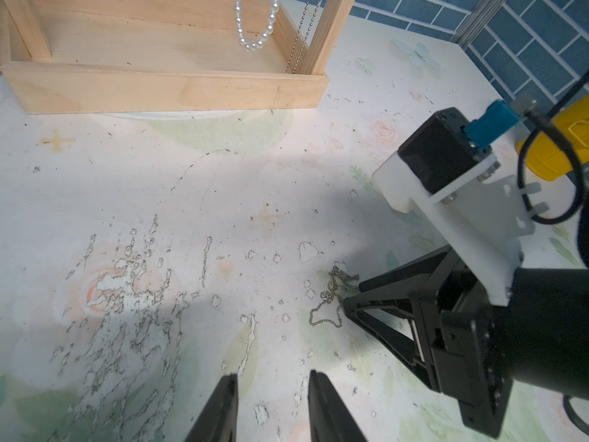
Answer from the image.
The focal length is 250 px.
the jewelry display stand at column 90, row 56 separation from fingertips: 32.2 cm
